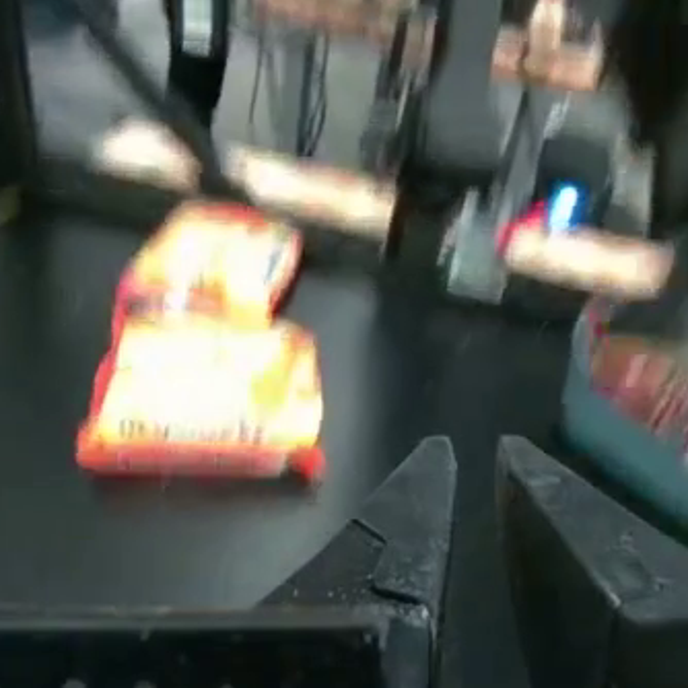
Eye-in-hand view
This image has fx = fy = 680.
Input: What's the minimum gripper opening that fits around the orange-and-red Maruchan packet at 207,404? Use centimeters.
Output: The real width of the orange-and-red Maruchan packet at 207,404 is roughly 12.7 centimeters.
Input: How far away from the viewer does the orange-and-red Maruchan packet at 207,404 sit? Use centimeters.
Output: The depth of the orange-and-red Maruchan packet at 207,404 is 38.2 centimeters.
